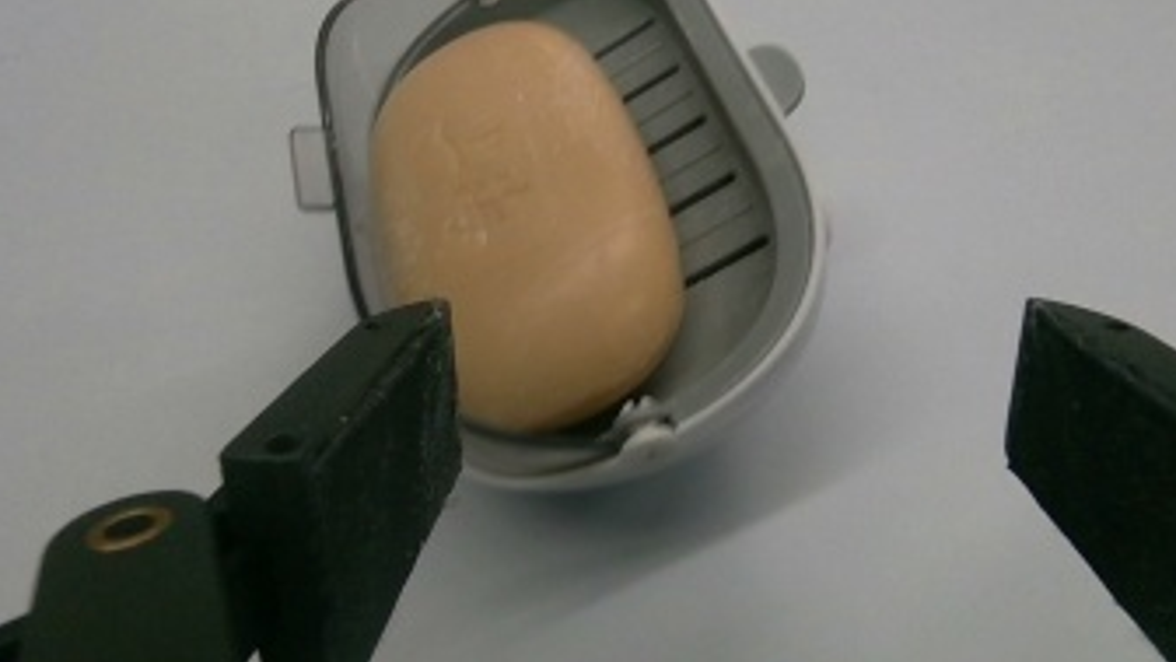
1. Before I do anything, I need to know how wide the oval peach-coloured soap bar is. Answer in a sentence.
It's about 5.4 centimeters across.
